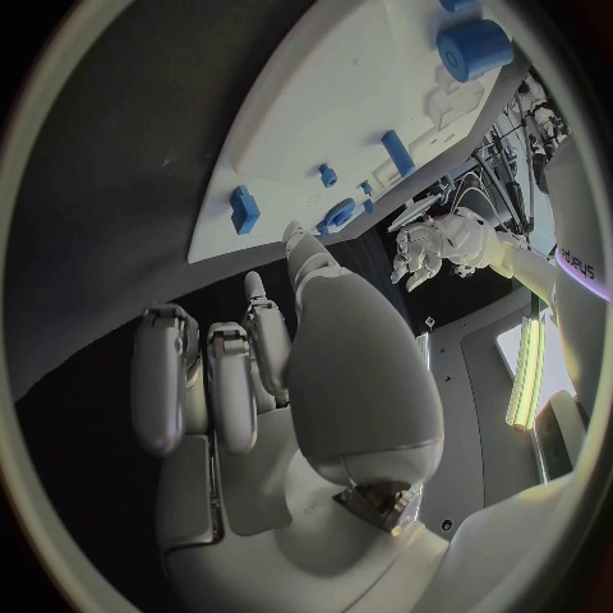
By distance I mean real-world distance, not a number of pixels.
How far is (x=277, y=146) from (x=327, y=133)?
0.036 m

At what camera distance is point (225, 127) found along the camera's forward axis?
0.072m

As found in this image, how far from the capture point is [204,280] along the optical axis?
0.244 m

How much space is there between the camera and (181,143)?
64mm

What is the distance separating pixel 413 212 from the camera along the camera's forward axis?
4.456 feet

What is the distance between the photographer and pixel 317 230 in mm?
309

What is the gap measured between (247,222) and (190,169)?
0.167 feet

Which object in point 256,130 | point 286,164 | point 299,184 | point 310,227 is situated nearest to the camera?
point 256,130

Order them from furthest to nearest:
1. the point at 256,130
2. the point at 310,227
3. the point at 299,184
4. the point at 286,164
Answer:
the point at 310,227
the point at 299,184
the point at 286,164
the point at 256,130

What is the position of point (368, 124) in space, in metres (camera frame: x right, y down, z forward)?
(0.050, -0.111, 0.098)

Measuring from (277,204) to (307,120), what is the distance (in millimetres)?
101

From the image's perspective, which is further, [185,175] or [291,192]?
[291,192]

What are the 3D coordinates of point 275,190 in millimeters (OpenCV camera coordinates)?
(-25, -86, 146)

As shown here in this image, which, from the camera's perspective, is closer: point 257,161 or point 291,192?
point 257,161

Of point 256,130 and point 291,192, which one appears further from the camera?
point 291,192

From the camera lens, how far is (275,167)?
0.104 metres

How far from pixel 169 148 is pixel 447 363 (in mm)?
2598

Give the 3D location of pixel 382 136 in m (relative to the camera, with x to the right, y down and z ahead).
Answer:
(0.073, -0.125, 0.119)

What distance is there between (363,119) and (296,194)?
0.098 m

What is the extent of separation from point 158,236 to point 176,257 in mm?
43

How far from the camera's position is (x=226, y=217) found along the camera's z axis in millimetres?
142

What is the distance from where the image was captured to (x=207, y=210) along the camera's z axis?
117 millimetres

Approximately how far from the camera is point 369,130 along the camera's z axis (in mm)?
106
